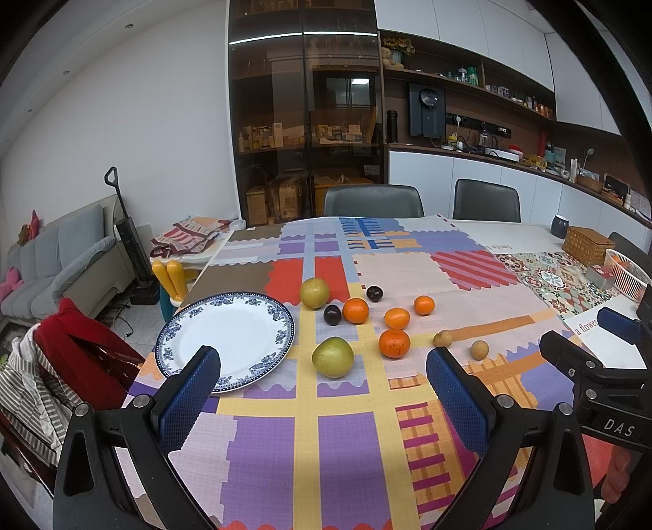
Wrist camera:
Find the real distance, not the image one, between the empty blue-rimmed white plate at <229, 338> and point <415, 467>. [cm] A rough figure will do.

30

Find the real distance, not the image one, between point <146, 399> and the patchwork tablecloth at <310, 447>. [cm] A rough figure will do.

20

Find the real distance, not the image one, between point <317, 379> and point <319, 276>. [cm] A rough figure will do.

25

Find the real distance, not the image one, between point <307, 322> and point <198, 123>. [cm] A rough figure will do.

166

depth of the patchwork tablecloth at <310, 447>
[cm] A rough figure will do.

21

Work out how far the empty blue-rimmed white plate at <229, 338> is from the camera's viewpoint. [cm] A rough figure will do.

34

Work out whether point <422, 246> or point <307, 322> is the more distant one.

point <422, 246>

